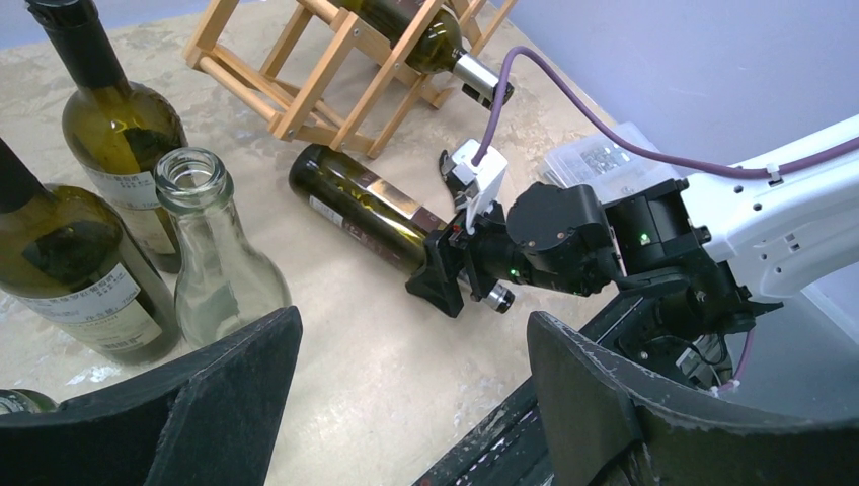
**From the tips of the fingers, how far is it to the wine rack @ x=294, y=122? Measure in inches.**
12.1 inches.

**Distance from the jaw tips to the wine bottle @ x=344, y=191 along the approach axis? Measure in inches.**
11.1 inches.

**Does the end effector need a leftward or rightward shift to align with the wine bottle @ x=344, y=191?**
Left.

